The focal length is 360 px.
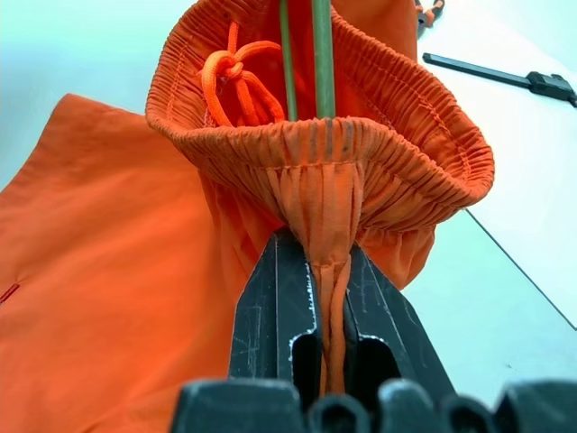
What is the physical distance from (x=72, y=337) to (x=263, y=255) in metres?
0.15

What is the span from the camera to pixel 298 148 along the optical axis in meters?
0.07

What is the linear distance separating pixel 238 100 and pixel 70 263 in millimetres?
144

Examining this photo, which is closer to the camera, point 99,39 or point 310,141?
point 310,141

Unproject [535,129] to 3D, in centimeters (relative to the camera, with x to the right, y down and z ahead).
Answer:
(30.8, -10.5, 43.5)

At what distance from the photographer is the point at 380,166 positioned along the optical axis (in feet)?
0.26

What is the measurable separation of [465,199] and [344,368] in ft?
0.19

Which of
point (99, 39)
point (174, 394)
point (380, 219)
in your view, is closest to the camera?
point (380, 219)

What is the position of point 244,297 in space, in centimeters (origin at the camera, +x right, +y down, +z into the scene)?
(-0.8, 1.6, 6.7)

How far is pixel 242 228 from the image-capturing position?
0.12 meters

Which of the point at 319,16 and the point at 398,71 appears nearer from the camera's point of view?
the point at 319,16

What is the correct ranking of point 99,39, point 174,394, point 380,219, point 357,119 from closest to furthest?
point 357,119 < point 380,219 < point 174,394 < point 99,39

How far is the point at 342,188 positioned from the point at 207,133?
3.2 centimetres

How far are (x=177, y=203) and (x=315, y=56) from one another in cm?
16.9

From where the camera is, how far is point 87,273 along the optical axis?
0.20 meters

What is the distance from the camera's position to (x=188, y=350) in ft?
0.61

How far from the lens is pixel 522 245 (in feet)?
1.01

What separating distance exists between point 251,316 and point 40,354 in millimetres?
163

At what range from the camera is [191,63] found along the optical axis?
12.9 centimetres

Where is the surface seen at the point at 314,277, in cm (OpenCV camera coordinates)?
(0.6, 1.2, 7.1)

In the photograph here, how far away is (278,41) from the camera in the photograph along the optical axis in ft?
0.46

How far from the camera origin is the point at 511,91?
18.76 inches
